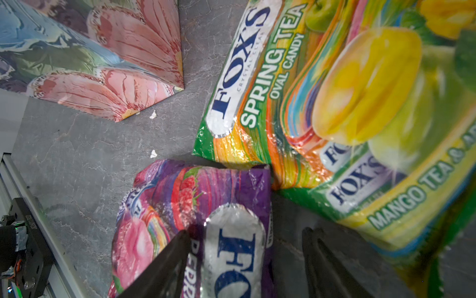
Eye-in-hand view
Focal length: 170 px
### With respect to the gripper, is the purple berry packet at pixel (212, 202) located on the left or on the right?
left

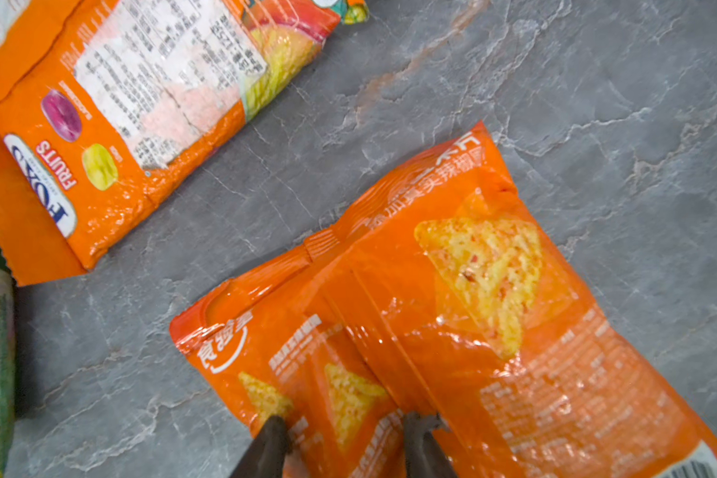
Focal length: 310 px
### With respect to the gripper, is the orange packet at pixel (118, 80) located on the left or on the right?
left

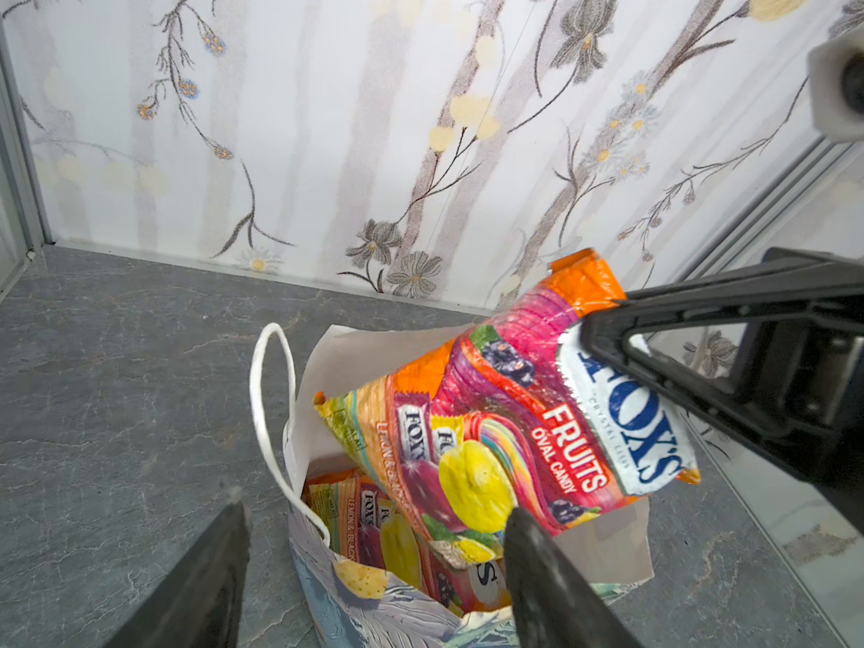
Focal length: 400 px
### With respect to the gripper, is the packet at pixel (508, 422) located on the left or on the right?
right

